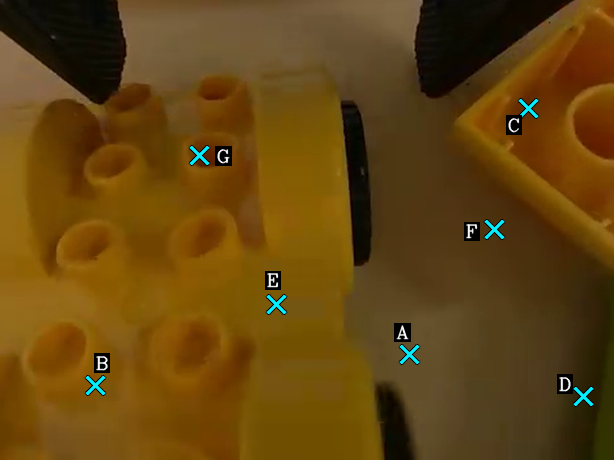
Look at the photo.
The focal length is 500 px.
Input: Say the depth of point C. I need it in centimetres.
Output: 7.7 cm.
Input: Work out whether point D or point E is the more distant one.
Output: Point D.
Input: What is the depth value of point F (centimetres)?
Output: 9.5 cm.
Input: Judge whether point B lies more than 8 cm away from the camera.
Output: No.
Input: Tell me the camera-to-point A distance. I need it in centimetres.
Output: 8.9 cm.
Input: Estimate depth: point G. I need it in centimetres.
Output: 7.2 cm.
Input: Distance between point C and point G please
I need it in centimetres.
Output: 4.9 cm.
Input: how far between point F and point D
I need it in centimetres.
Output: 3.2 cm.
